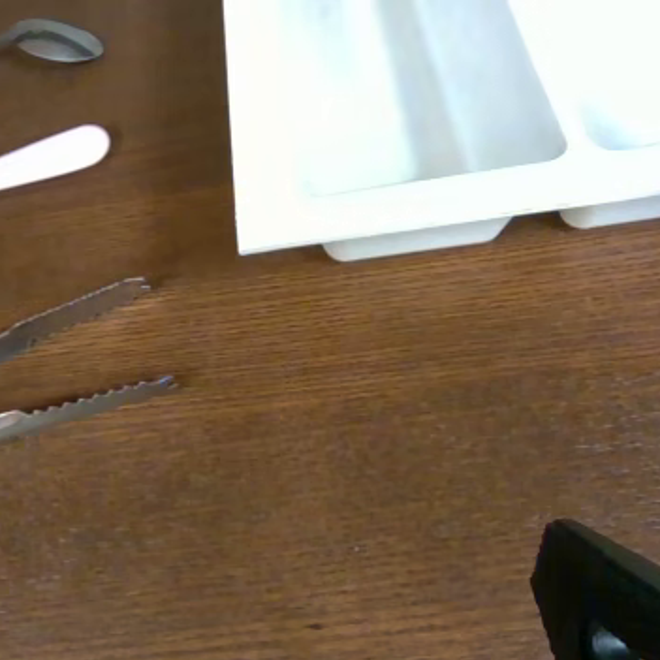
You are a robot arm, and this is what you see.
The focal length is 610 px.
If you stood in front of the camera looking at it, would the spoon near (59, 44) be on your left? -> no
From which side should air be blown at the thin metal utensil near (14, 424) to move it toward the photo's middle, right or left? -> left
